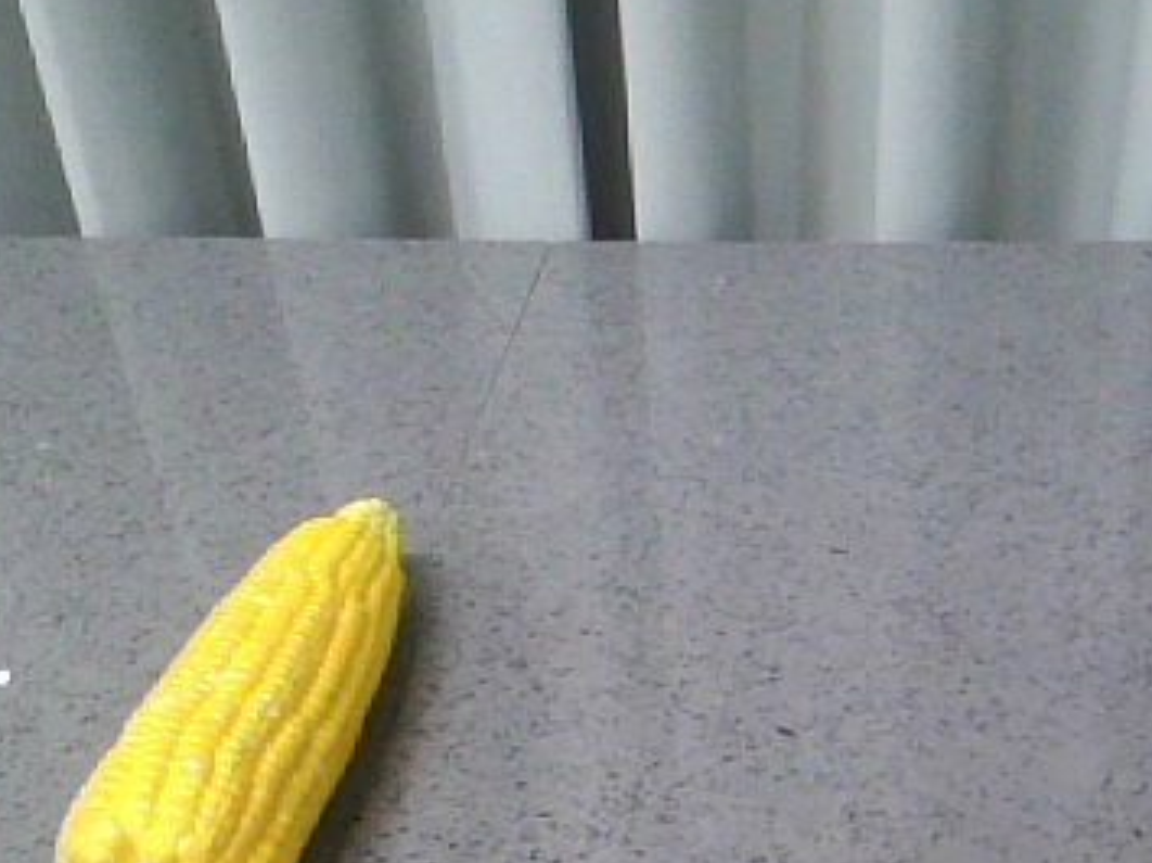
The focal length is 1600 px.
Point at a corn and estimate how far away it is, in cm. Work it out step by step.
Pixel: (190, 822)
Edge pixels: (162, 675), (329, 789)
Apparent span = sqrt((329 - 162)^2 + (789 - 675)^2) = 202 px
Real span: about 4.8 cm
Depth = focal length * real span / apparent span = 1600 * 4.8 / 202 = 38.0 cm
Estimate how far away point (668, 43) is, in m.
0.708
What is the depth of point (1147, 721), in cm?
44.9
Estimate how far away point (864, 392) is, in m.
0.617
